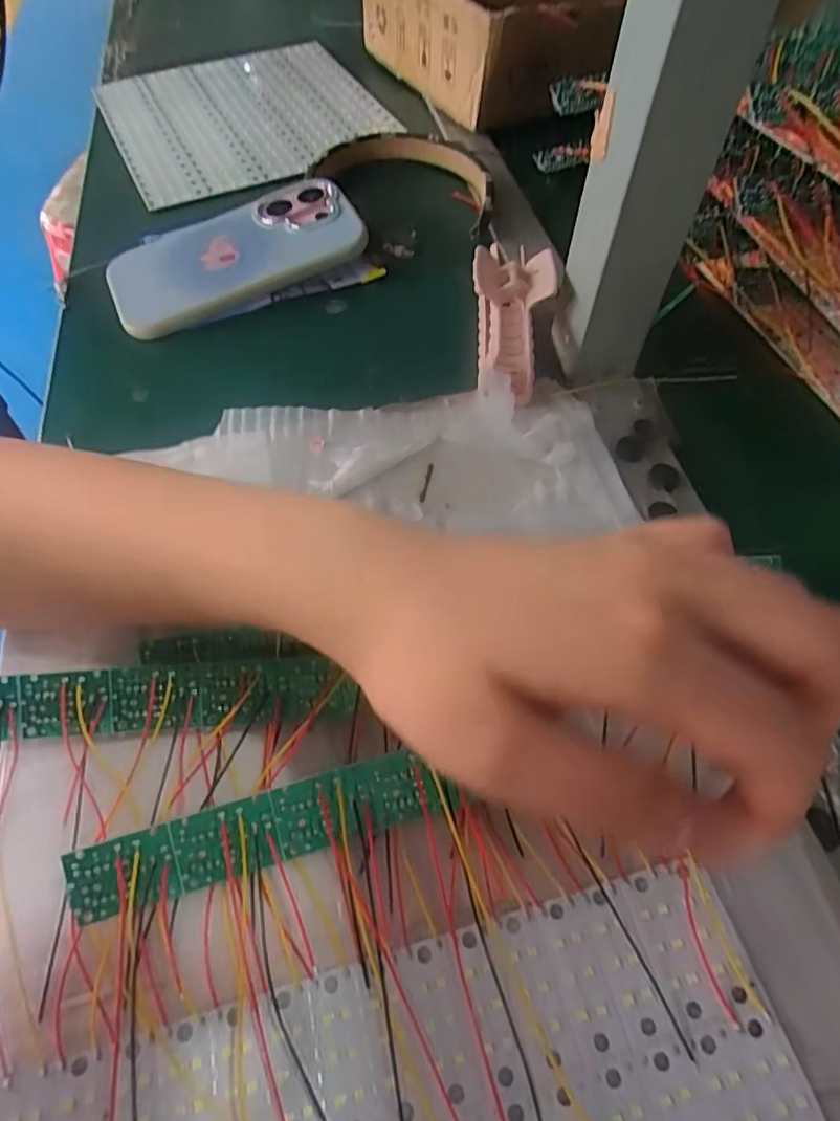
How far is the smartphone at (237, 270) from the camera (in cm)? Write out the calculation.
Opposite edges: (114, 306), (355, 209)
Physical size across the view ≈ 17.4 cm
Size in the image = √((355 - 114)² + (306 - 209)²) = 260 px
Focal length ≈ 600 px
Depth = focal length × physical size / size in the image = 600 × 17.4 / 260 = 40.2 cm
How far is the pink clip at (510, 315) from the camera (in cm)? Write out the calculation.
Opposite edges: (520, 252), (520, 405)
Physical size across the view ≈ 8.7 cm
Size in the image = 405 - 252 = 153 px
Depth = focal length × physical size / size in the image = 600 × 8.7 / 153 = 34.1 cm
